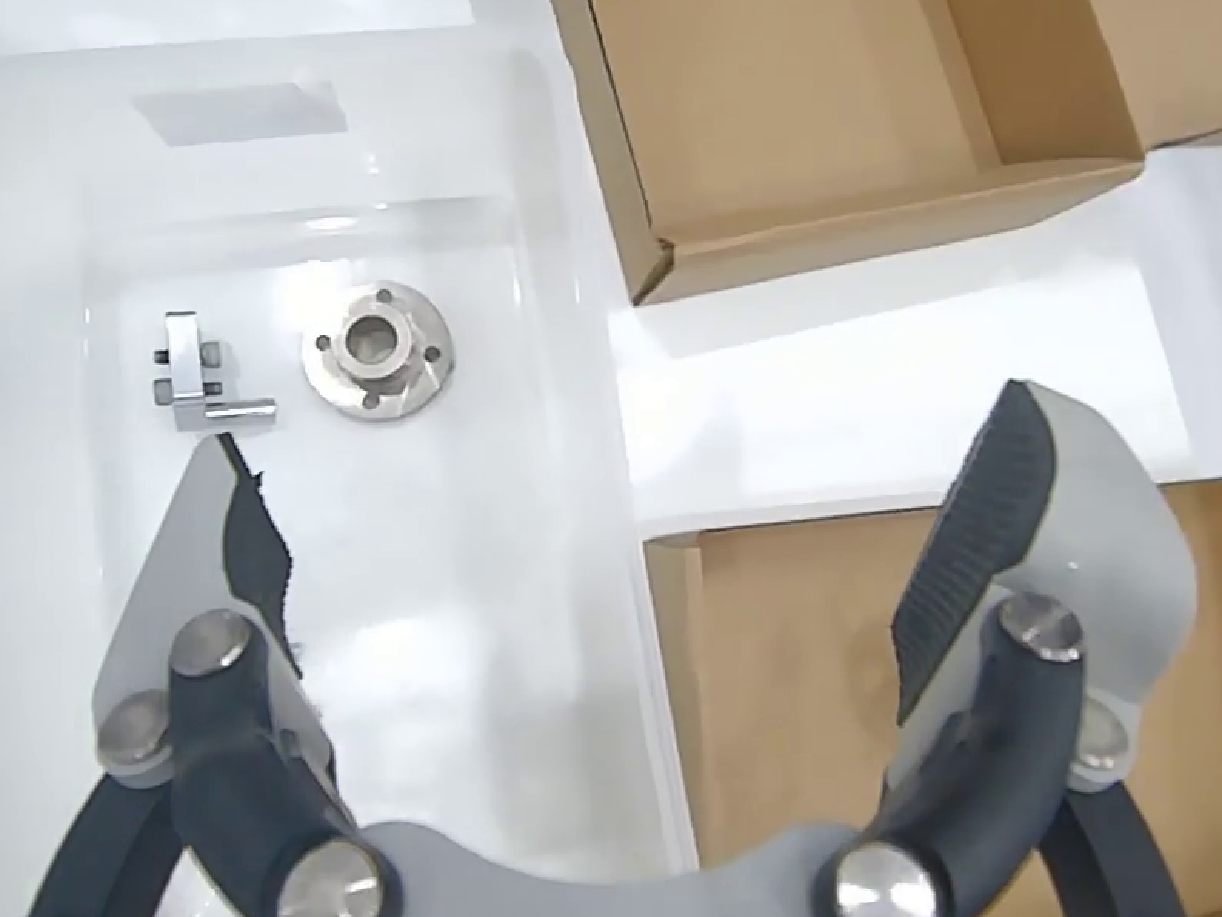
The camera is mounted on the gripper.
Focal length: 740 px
> Could you tell me whether the round metal flange at (x=388, y=357) would fit into a gap 3 cm wide? Write 1 for yes and 0 for no.
0
> How far back from the lens is the round metal flange at (x=388, y=357)? Roughly is fine. Answer in a sentence.
The camera's distance to the round metal flange at (x=388, y=357) comes out to 28 cm.
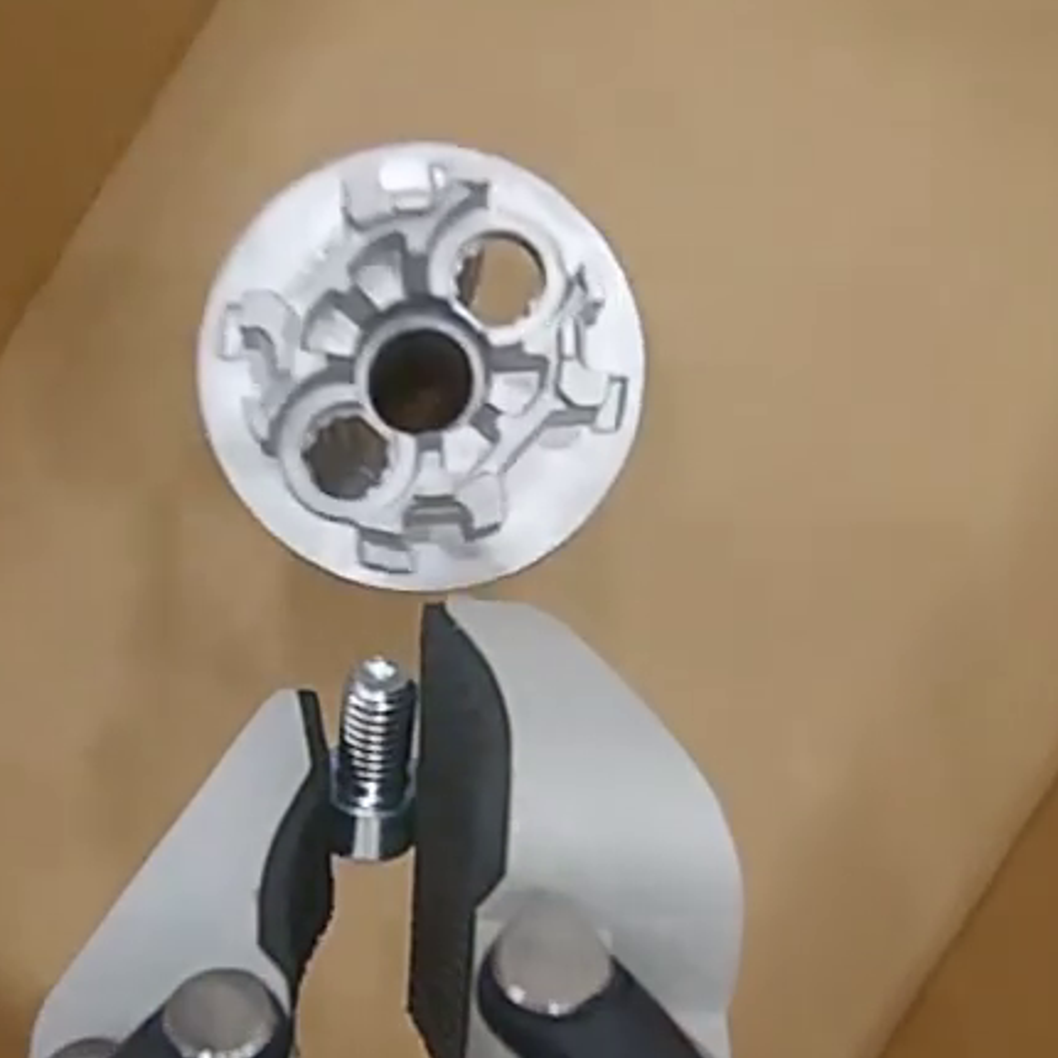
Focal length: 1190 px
> Could you tell me whether the round slotted metal hub at (x=419, y=355) would fit into a gap 2.8 cm wide? Write 1 for yes and 0 for no.
0
> How far back from the lens is the small threaded bolt at (x=375, y=717)? Roughly is fine. Answer in a sentence.
The camera's distance to the small threaded bolt at (x=375, y=717) comes out to 12 cm.
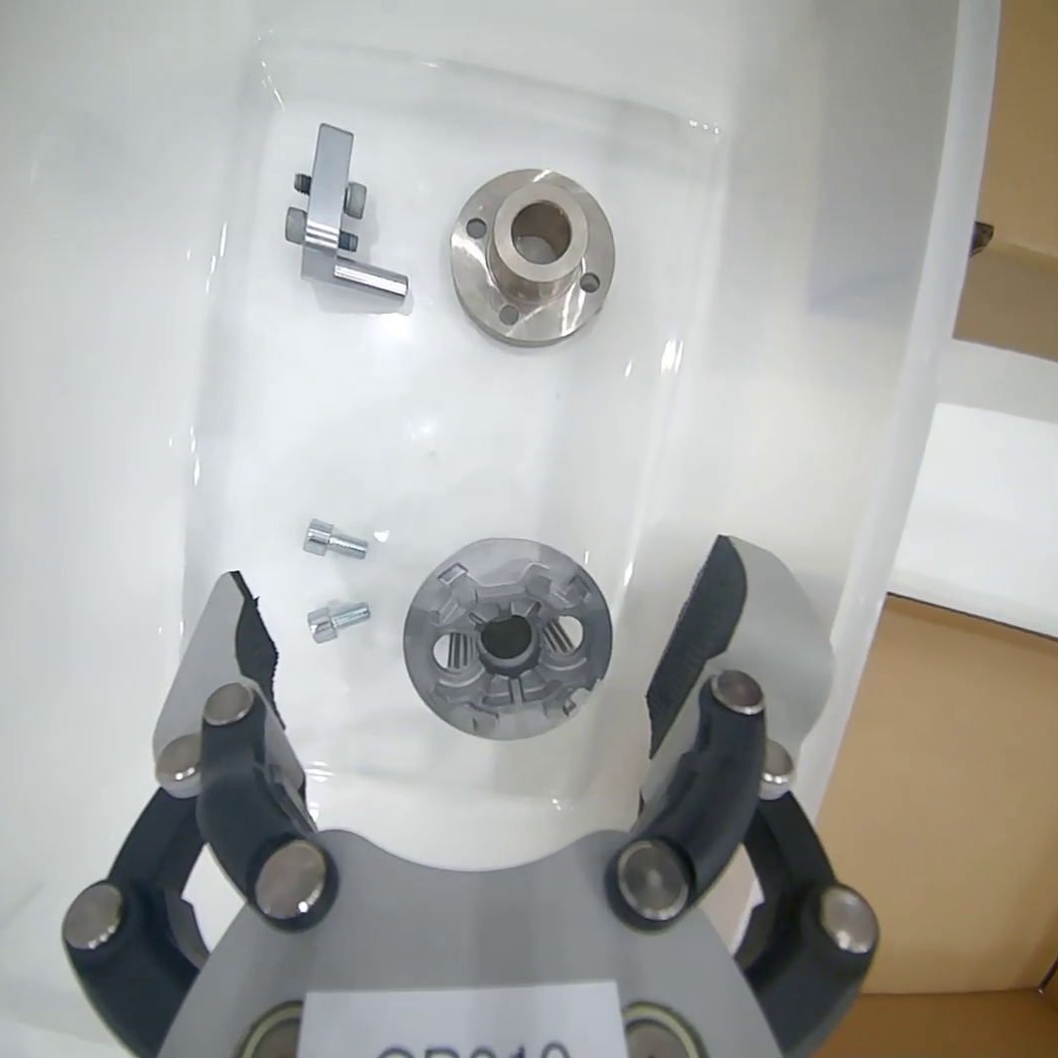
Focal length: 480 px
> Could you tell me whether the small round flange at (x=533, y=247) would fit into a gap 10 cm wide? Write 1 for yes and 0 for no.
1
> How far back from the lens is the small round flange at (x=533, y=247)? Roughly is fine. Answer in a sentence.
The camera's distance to the small round flange at (x=533, y=247) comes out to 16 cm.
